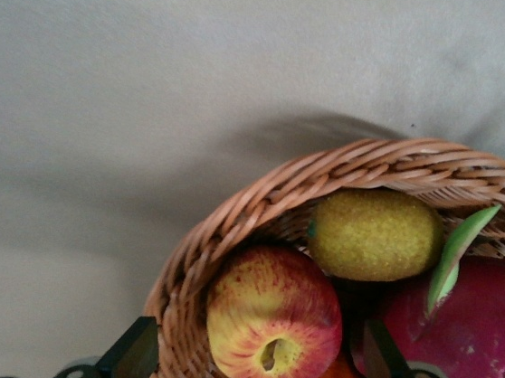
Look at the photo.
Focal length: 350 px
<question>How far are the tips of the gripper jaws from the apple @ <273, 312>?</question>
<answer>0.020 metres</answer>
